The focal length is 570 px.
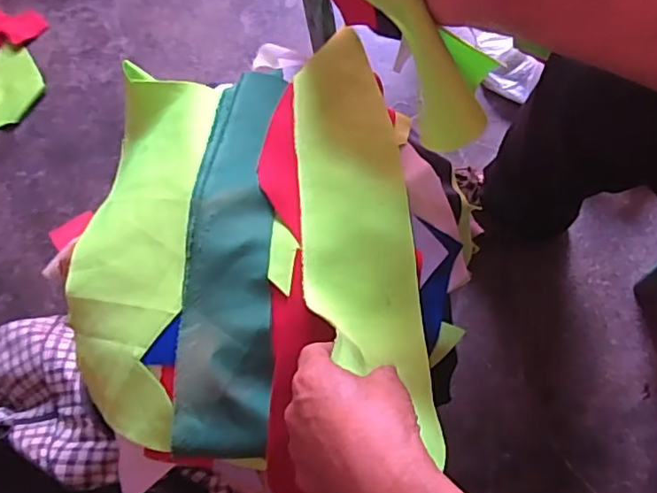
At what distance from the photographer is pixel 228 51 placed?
3.110ft

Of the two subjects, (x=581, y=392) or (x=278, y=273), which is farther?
(x=581, y=392)

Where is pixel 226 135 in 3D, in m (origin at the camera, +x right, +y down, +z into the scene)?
(-0.083, -0.094, 0.505)

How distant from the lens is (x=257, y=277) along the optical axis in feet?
1.490

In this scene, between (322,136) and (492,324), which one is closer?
(322,136)

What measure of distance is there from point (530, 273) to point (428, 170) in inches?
13.18

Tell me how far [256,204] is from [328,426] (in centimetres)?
22.2

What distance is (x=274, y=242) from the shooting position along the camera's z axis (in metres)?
0.460

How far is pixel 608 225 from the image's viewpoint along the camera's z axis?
752 millimetres

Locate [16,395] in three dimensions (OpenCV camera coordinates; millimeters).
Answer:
(-362, 177, 756)

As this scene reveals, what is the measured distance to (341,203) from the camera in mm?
462

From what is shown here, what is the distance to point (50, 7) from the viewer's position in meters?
1.025

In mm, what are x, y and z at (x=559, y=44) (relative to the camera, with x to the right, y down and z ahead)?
(137, -120, 319)

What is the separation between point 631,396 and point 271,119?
1.808 ft

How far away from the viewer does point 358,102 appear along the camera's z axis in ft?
1.704

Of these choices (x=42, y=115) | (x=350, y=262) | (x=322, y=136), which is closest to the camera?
(x=350, y=262)

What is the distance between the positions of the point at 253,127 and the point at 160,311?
0.173 meters

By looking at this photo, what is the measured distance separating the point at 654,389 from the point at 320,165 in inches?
20.75

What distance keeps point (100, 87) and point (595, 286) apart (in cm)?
80.2

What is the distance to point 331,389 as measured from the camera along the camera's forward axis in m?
0.312

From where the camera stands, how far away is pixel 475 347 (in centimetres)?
72.1

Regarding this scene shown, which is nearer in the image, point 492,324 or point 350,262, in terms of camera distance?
point 350,262

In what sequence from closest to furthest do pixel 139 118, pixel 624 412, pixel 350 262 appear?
pixel 350 262, pixel 139 118, pixel 624 412
